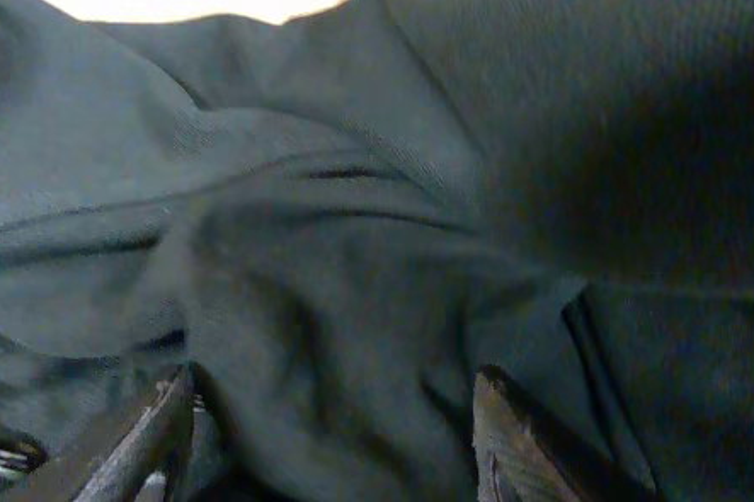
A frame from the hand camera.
After mirroring the image left-to-right, on which side of the gripper, right or left, would the metal button seen at x=14, y=458 sit?

right

If someone said the camera shows the metal button seen at x=14, y=458 on the gripper's left, would you disagree or agree?

agree

To get rid of the part of the garment seen at x=519, y=169 with a single half-width crop, which side should I cut away, right or left?

right

Want the garment seen at x=519, y=169 closer to the image centre? Push it from which side, right or left?

right

